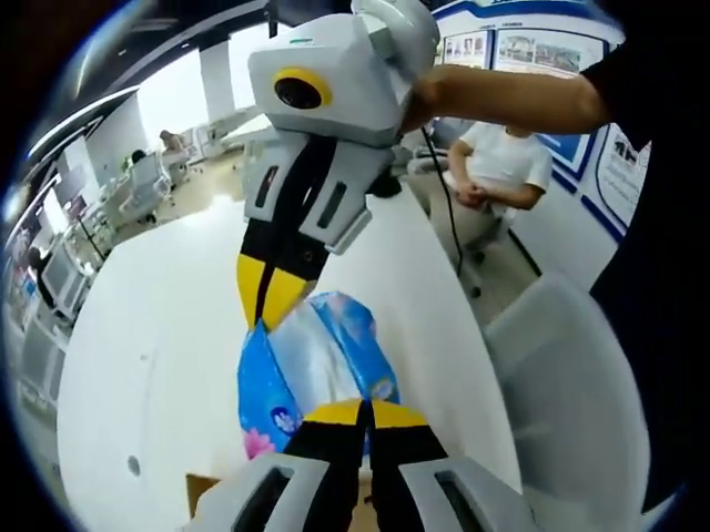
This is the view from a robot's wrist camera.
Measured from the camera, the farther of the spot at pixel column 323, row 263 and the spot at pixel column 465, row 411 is the spot at pixel column 465, row 411.
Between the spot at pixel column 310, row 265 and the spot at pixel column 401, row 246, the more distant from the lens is the spot at pixel column 401, row 246.
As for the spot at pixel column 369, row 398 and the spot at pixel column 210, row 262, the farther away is the spot at pixel column 210, row 262.
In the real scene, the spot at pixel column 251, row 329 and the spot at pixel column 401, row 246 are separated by 36.1 centimetres, point to point.
